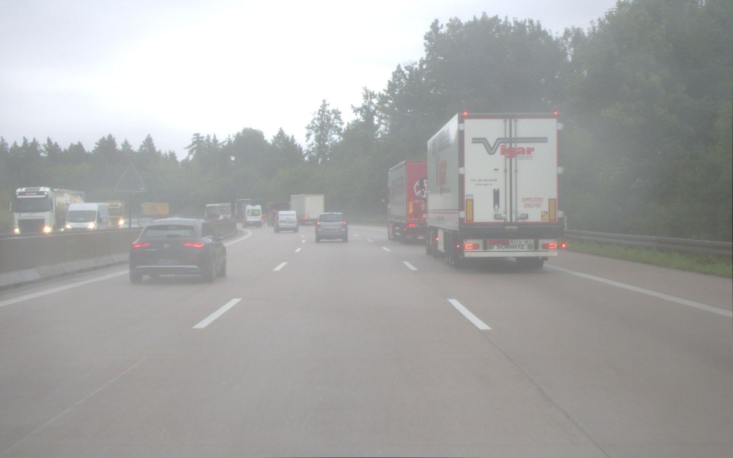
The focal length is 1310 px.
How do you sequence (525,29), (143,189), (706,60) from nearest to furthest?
1. (525,29)
2. (143,189)
3. (706,60)

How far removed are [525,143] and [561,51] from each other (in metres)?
2.34

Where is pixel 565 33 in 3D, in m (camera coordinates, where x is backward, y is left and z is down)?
(-31.28, -4.81, -4.54)

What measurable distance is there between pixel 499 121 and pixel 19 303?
45.1ft

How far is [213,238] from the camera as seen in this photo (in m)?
26.4

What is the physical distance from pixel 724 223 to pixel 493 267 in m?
17.2

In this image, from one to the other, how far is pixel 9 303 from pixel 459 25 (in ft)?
46.0

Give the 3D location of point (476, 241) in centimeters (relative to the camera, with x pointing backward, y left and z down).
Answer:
(-3165, -272, 42)

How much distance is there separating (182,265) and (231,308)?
6.08 metres

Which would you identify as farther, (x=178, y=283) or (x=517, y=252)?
(x=517, y=252)

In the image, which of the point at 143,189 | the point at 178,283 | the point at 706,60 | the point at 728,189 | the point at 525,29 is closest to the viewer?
the point at 178,283

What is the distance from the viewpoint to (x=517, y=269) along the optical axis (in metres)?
31.6

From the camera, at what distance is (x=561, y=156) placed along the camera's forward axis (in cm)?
3151

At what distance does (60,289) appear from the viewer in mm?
25775

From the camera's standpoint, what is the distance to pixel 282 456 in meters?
8.28

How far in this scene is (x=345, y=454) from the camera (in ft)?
27.5

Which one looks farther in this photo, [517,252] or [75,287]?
[517,252]

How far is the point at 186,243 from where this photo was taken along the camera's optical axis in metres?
26.3

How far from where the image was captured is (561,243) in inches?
1242

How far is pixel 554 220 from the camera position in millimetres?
31581

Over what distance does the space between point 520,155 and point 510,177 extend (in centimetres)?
58

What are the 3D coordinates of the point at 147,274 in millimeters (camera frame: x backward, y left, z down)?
(-26117, 4327, 992)

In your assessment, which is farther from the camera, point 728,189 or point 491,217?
point 728,189
